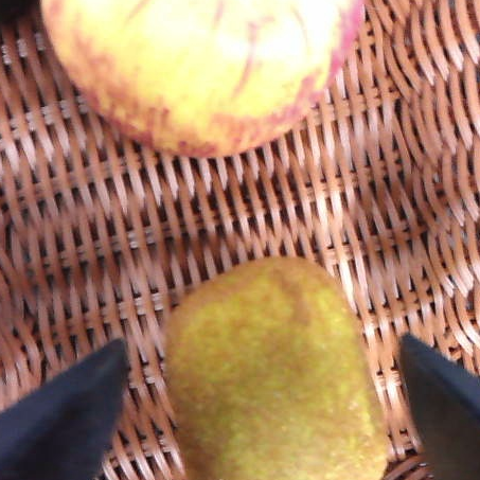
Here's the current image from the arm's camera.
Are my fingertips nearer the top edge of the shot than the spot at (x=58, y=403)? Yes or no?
Yes
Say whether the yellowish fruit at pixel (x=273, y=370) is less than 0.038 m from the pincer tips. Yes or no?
Yes
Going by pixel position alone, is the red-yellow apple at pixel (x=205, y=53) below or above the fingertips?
Above
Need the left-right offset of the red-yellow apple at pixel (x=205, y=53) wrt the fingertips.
Left by 1.2 cm
